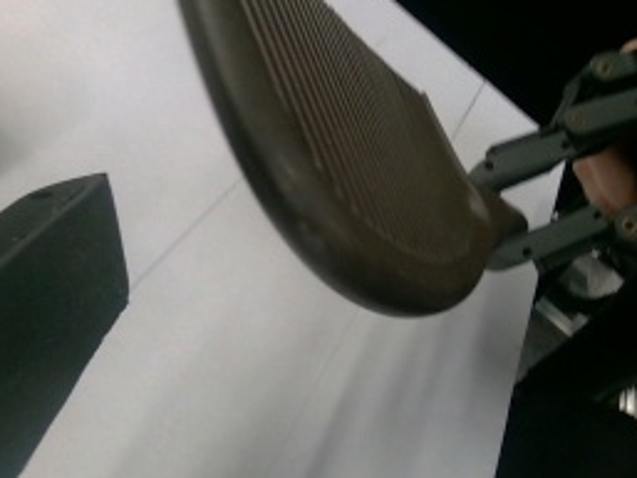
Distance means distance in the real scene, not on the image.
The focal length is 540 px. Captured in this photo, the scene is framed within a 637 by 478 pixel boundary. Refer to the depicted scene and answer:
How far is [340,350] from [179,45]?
0.199 meters

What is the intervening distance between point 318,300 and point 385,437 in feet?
0.243

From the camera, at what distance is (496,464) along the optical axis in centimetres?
27.9

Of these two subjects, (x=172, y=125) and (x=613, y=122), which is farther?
(x=172, y=125)

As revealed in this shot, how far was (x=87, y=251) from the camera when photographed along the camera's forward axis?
0.079 metres

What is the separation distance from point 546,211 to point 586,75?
0.918 feet

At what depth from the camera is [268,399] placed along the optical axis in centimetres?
23.8

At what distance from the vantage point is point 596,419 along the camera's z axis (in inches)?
12.83

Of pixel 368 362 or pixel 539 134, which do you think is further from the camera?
pixel 368 362

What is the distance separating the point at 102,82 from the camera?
281mm

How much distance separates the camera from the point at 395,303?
6.2 centimetres

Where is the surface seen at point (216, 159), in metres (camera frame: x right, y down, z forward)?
(-0.053, -0.042, 0.291)

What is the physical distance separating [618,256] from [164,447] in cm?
17.9

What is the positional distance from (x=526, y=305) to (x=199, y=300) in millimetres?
227

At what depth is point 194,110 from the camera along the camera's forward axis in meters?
0.301

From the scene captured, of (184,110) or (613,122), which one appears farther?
(184,110)

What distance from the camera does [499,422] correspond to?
0.965ft

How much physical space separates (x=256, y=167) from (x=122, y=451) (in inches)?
7.36

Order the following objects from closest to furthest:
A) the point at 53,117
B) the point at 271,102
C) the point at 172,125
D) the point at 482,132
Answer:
the point at 271,102 < the point at 53,117 < the point at 172,125 < the point at 482,132

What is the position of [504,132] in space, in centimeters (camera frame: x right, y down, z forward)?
(16.3, -9.3, 46.1)

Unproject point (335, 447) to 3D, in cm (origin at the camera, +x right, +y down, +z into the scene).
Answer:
(0.8, 9.4, 24.1)

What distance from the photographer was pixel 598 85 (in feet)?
0.582

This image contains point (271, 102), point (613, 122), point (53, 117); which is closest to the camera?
point (271, 102)
